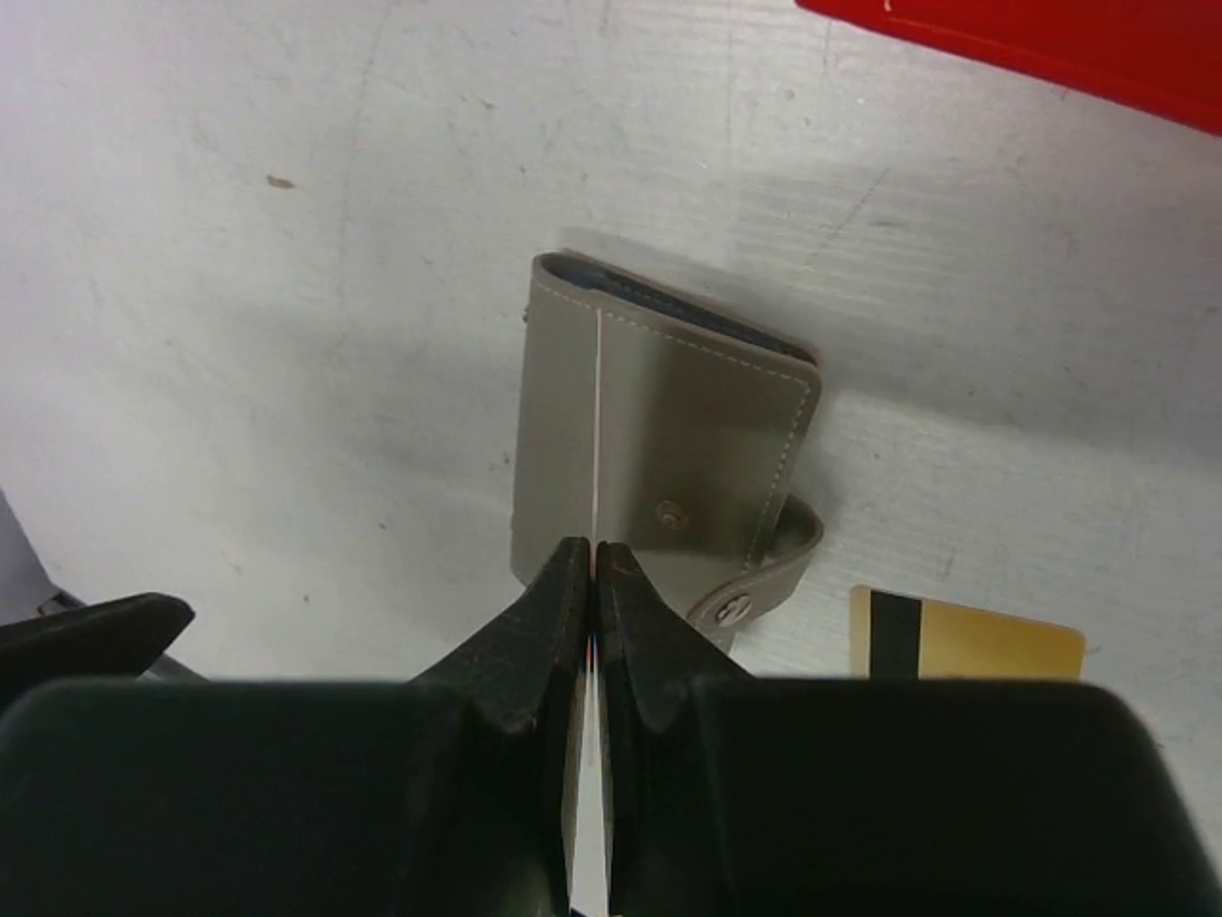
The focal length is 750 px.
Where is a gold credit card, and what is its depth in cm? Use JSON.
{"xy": [902, 639], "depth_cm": 19.7}
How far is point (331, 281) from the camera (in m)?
0.247
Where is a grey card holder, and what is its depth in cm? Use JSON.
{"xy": [663, 419], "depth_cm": 17.9}
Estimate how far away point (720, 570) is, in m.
0.193
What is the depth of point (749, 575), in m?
0.174
